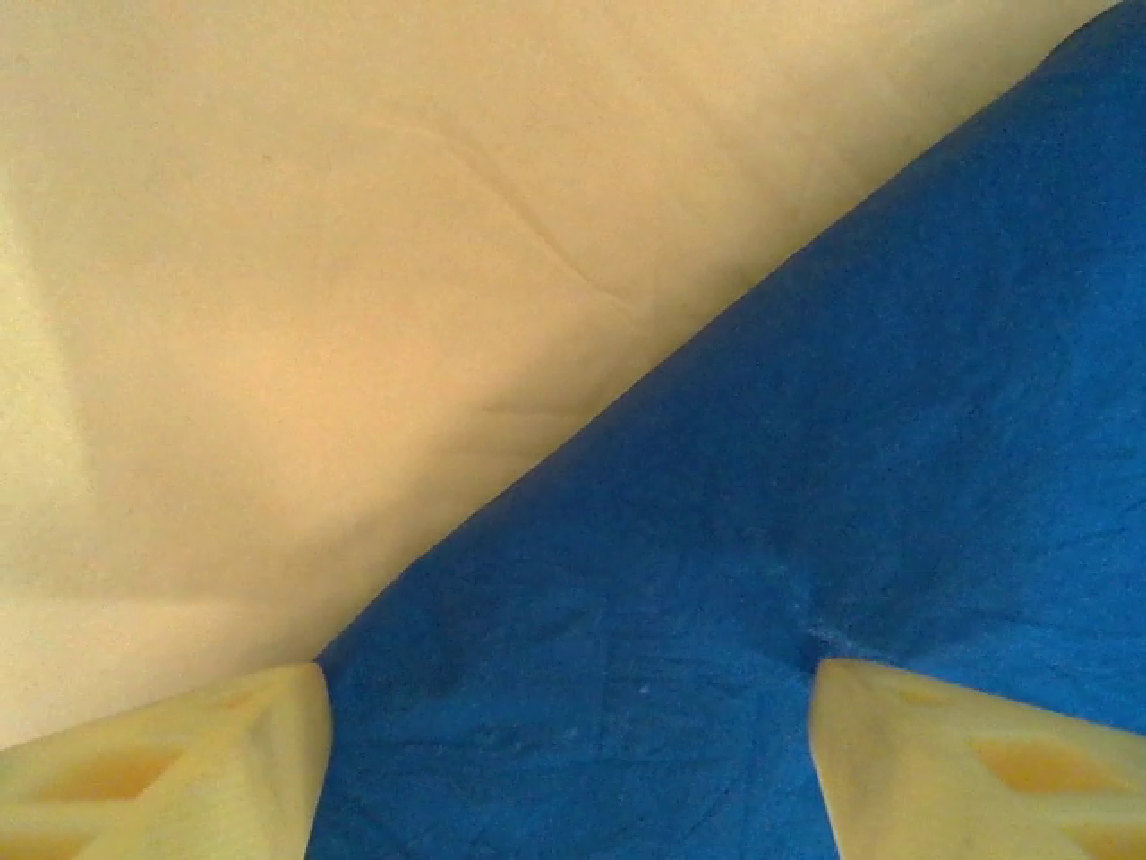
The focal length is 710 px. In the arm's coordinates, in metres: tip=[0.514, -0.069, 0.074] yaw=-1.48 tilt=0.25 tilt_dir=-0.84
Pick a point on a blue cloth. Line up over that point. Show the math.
Blue cloth: pixel (885, 464)
Where the gripper would land: (568, 698)
Offset right in the image ≈ 0.043 m
Offset up in the image ≈ 0.029 m
Image right, in the arm's axes = (cos(yaw), sin(yaw)) = (cos(-1.48), sin(-1.48)) = (0.091, -0.996)
Image up, in the arm's axes = (-sin(yaw), cos(yaw)) = (0.996, 0.091)
Move = offset right * image right + offset up * image up = 0.043 * (0.091, -0.996) + 0.029 * (0.996, 0.091) = (0.033, -0.040) m
New position = tip + move = (0.514, -0.069) + (0.033, -0.040) = (0.547, -0.109) m
Distance to move = sqrt(0.033^2 + (-0.040)^2) = 0.052 m
Lined up already (within 0.02 m)? 0.052 >= 0.02, so no
